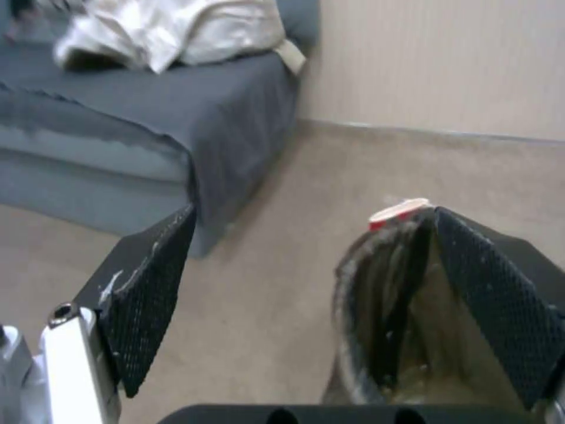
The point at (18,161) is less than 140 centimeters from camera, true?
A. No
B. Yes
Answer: B
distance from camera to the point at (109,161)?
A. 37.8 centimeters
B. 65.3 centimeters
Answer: B
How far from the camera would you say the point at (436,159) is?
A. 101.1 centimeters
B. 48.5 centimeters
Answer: A
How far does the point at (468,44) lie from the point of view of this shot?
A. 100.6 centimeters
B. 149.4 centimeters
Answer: A
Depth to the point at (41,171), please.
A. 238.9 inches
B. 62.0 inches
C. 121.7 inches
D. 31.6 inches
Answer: D
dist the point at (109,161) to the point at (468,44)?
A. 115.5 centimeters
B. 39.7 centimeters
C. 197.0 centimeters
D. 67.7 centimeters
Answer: A
